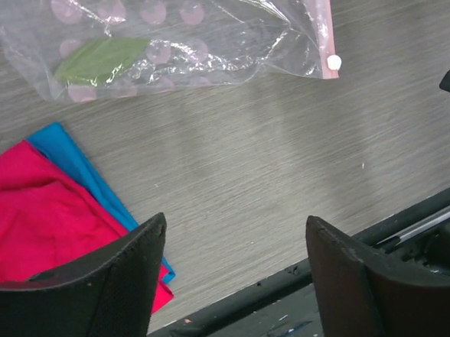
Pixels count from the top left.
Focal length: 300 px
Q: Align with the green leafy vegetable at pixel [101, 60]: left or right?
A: left
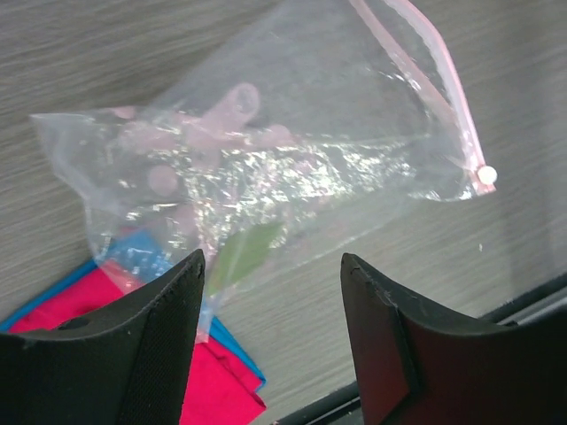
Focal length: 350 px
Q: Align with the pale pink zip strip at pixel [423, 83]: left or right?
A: right
